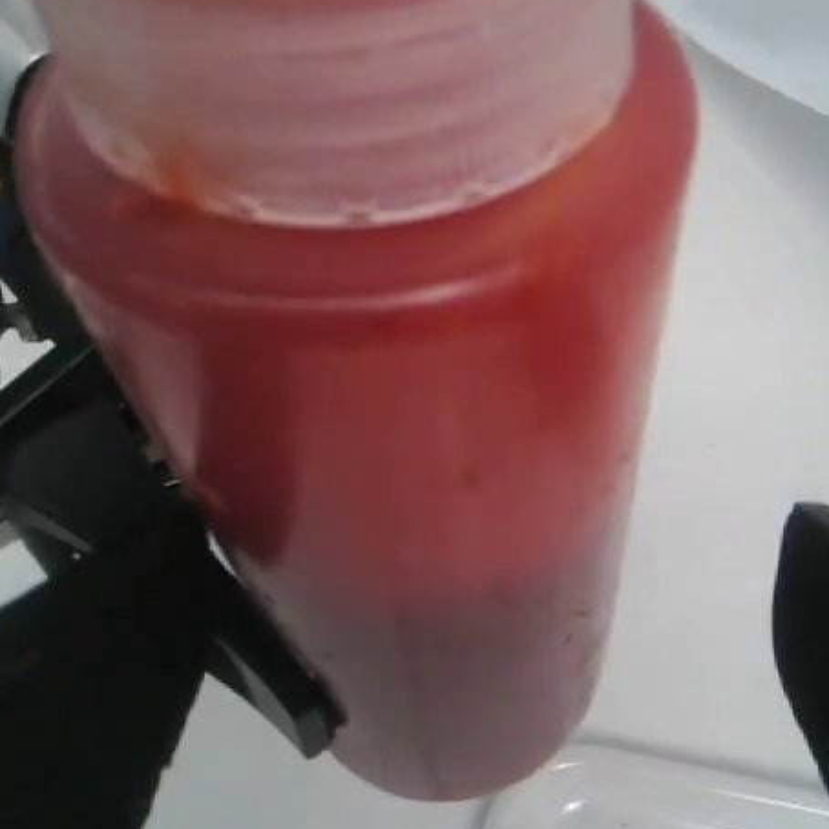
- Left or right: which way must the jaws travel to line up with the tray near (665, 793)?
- Right.
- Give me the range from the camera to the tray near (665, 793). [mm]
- 294 mm.
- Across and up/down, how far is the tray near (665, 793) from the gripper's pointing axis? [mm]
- Right by 59 mm / down by 160 mm.
